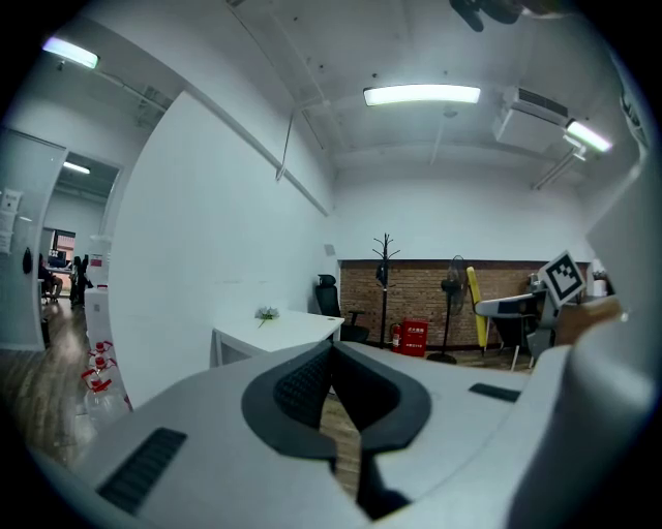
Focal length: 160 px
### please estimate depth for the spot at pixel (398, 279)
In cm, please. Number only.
244

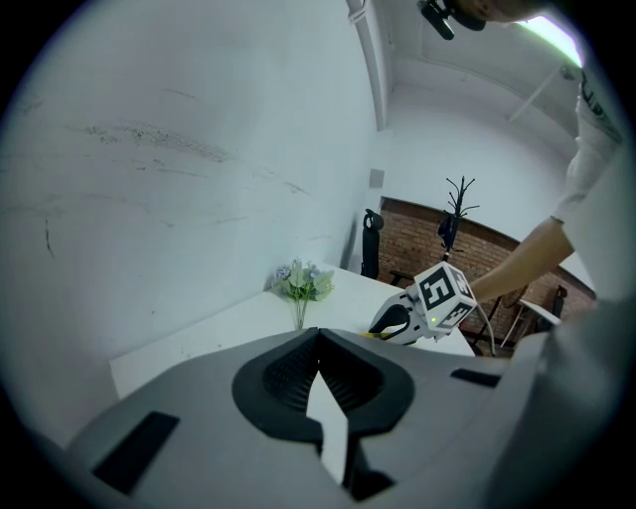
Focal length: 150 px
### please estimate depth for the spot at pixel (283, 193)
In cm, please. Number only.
37

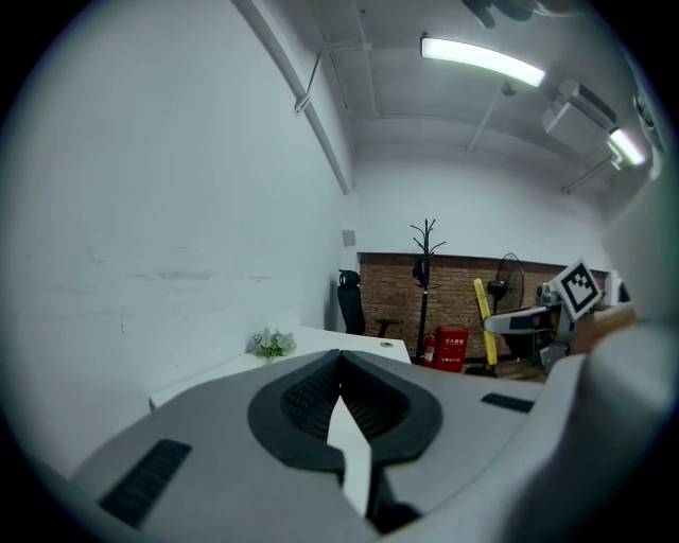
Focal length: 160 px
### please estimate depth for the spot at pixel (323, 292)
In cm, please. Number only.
137

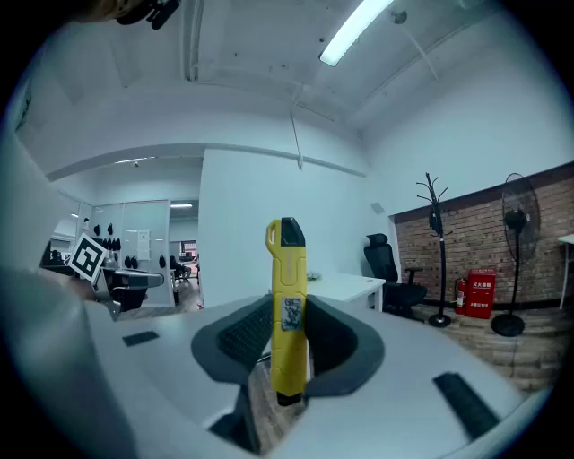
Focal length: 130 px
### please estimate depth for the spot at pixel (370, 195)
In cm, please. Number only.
203

